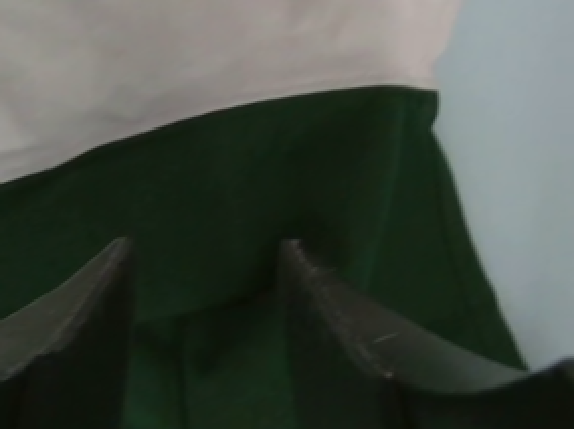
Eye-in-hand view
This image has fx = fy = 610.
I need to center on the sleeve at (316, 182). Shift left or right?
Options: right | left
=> right
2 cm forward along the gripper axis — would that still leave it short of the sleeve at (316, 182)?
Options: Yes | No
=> Yes
